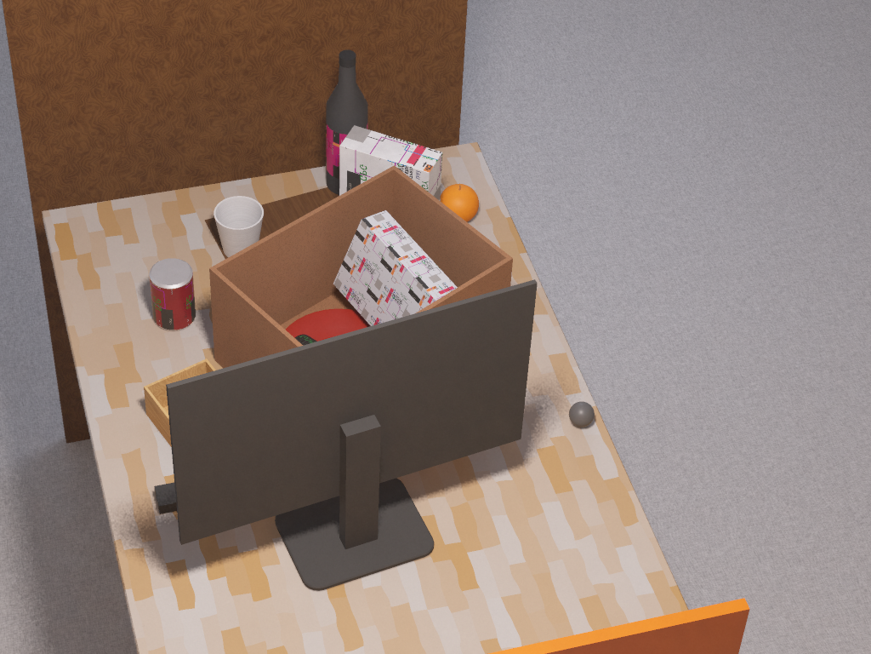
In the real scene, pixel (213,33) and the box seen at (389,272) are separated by 2 ft, point to point.
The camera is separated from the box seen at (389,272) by 11 ft.
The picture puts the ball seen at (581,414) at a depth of 11 ft.
